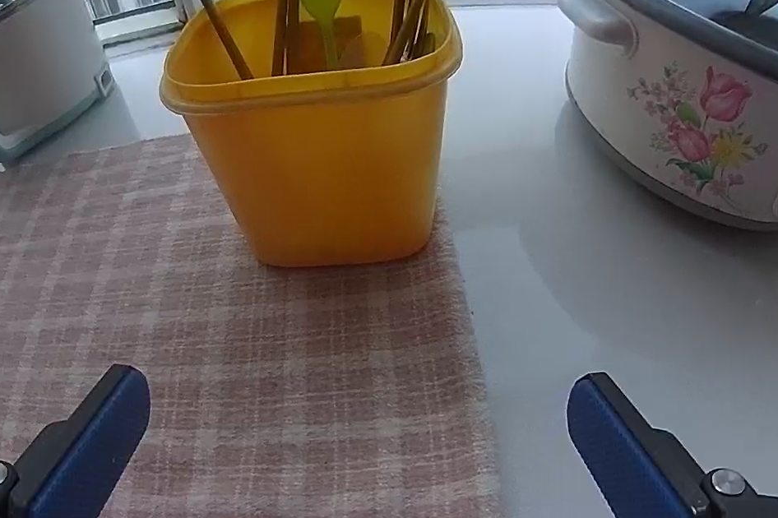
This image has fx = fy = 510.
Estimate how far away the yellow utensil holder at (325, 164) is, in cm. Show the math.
Physical size: about 12.1 cm
Opposite edges: (188, 125), (442, 129)
Apparent size = sqrt((442 - 188)^2 + (129 - 125)^2) = 254 px
Distance = focal length * physical size / apparent size = 510 * 12.1 / 254 = 24.3 cm
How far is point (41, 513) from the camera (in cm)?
6.1
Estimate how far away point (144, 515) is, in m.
0.21
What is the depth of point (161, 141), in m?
0.42
